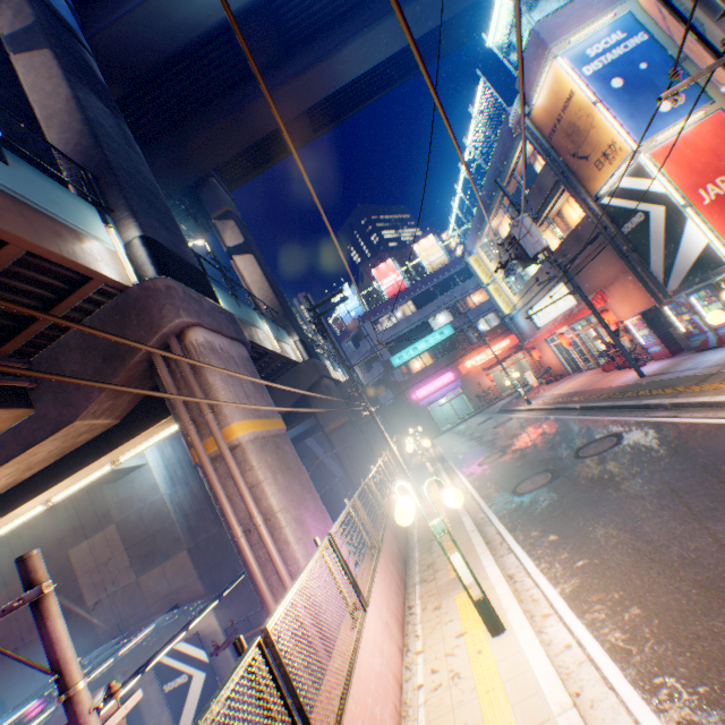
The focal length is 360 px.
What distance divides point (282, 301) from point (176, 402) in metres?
16.7

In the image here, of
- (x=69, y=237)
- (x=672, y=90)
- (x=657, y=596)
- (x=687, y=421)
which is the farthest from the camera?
(x=687, y=421)

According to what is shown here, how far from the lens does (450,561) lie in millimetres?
5227

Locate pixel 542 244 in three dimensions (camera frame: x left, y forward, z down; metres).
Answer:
(-7.02, 14.17, -4.63)

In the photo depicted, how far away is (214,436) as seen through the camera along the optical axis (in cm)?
846

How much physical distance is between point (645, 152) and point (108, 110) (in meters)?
18.2

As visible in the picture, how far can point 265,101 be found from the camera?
892 inches

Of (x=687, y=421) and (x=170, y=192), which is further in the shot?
(x=170, y=192)

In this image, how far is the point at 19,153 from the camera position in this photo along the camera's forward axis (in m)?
18.4

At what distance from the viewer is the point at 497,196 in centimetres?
2108

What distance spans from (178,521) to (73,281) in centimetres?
1471

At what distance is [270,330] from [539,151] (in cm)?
1522

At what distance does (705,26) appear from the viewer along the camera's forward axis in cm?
680

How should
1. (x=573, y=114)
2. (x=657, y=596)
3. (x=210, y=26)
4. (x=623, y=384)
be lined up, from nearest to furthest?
1. (x=657, y=596)
2. (x=573, y=114)
3. (x=623, y=384)
4. (x=210, y=26)

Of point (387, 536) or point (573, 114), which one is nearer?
point (387, 536)

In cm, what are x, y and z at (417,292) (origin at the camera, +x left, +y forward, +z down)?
(-629, 4150, -798)

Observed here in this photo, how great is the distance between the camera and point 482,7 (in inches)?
1053

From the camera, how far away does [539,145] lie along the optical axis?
15.8m

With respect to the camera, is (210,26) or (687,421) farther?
(210,26)

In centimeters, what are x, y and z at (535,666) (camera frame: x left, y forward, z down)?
(-200, 419, 351)

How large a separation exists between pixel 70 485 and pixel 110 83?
19097 mm

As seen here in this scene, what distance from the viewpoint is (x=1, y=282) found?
7438 mm

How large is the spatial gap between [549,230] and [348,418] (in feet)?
52.2
